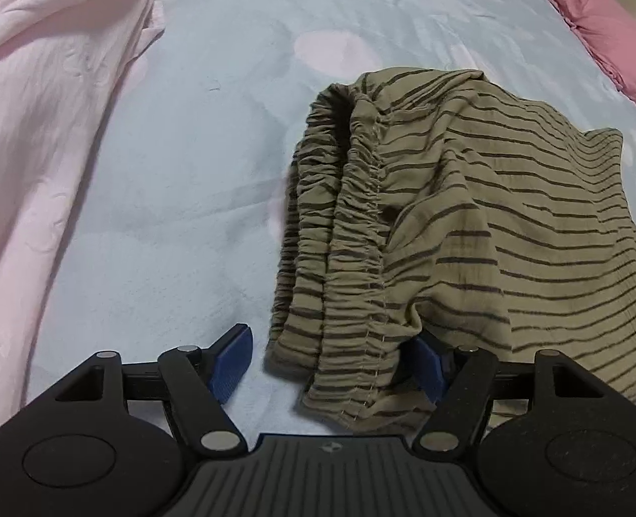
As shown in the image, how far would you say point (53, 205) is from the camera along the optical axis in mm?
135

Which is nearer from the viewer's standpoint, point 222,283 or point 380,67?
point 222,283

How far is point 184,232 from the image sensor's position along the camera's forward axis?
0.549 ft

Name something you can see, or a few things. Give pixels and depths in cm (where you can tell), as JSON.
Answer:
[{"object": "smooth pale-blue fabric bedsheet", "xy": [209, 170], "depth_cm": 18.4}, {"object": "embossed pink cotton garment", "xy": [15, 120]}]

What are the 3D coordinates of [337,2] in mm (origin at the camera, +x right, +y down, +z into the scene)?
(16, -247, 298)

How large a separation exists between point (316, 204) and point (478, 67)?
0.306 m

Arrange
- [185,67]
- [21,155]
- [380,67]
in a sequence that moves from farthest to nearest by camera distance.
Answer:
[380,67], [185,67], [21,155]

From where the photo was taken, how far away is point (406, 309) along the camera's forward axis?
13.6 centimetres

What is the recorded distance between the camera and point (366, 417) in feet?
0.429

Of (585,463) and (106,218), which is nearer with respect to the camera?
(585,463)

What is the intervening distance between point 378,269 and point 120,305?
0.363 ft

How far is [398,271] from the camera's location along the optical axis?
0.140m

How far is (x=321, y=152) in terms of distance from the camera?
15.9 centimetres

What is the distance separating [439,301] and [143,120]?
179mm

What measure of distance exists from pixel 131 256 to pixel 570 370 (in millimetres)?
171

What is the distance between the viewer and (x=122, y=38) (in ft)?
0.543

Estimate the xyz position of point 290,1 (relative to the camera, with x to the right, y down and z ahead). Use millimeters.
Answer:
(-27, -230, 276)

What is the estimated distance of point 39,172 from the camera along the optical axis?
0.430ft
